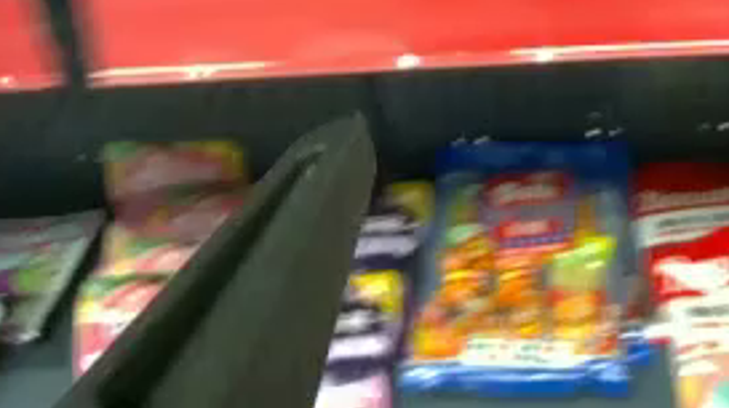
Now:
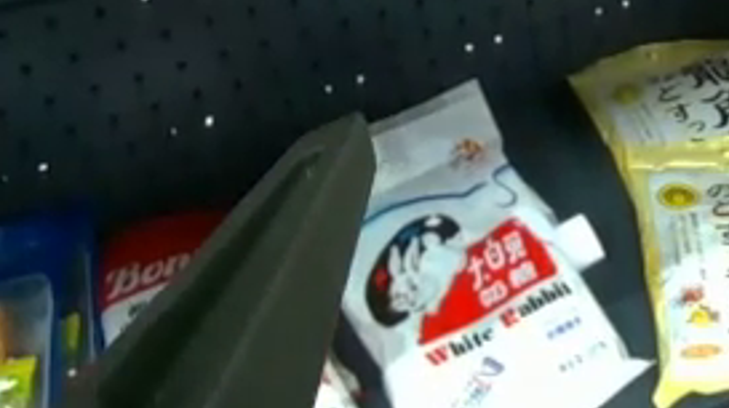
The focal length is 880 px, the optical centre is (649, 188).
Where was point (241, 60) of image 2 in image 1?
out of view
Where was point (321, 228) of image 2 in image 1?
on the gripper
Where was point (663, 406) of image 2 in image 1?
out of view
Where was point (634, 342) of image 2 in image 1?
out of view
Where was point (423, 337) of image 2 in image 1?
out of view
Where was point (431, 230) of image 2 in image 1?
out of view
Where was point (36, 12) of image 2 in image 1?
hidden
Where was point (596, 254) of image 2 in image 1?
out of view
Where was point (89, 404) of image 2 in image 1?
on the gripper
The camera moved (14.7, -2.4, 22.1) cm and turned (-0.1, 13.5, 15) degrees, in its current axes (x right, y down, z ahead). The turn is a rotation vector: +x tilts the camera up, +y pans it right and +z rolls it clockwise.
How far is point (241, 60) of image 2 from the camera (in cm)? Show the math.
In image 1: out of view, so can't triangulate
Depth by eye ≈ 54.2 cm
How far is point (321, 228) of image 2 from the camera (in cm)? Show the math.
In image 1: it moves with the camera, so can't triangulate
Depth by eye ≈ 11.0 cm
